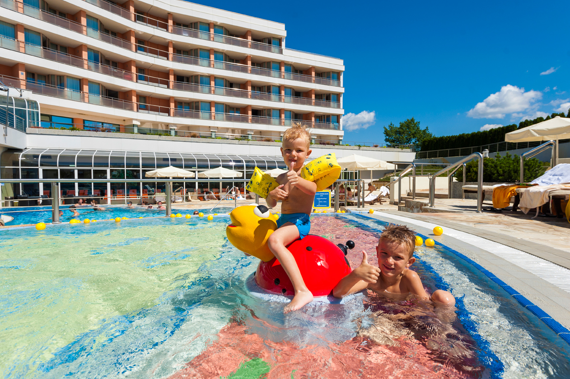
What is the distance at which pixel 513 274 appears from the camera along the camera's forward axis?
10.2 feet

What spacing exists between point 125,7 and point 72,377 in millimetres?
35342

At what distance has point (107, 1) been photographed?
2786 cm

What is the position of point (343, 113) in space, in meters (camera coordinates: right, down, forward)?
(7.34, -9.61, 40.29)

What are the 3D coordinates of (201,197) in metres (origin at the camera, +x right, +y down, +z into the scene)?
(-5.04, 0.50, 19.14)

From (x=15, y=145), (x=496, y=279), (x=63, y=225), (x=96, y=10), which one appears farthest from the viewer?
(x=96, y=10)

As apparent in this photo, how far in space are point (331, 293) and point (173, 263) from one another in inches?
104

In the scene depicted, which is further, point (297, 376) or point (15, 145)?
point (15, 145)

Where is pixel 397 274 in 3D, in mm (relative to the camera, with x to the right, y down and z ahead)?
(966, 730, 2731)

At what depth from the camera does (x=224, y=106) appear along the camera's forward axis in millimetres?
34397

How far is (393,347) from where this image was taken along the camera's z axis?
212cm

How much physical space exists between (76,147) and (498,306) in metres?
24.6

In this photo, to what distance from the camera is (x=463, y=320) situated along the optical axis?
97.8 inches

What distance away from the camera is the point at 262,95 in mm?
36351

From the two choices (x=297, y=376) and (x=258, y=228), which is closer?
(x=297, y=376)

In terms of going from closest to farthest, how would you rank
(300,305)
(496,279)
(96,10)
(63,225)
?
(300,305) → (496,279) → (63,225) → (96,10)

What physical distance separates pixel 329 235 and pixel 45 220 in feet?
32.1

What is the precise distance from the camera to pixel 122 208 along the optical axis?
1432 centimetres

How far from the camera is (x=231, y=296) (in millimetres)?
3051

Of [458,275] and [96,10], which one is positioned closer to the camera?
[458,275]

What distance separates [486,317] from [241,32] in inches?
1533

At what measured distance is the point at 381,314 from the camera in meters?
2.56

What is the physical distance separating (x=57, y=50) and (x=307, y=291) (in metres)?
31.9
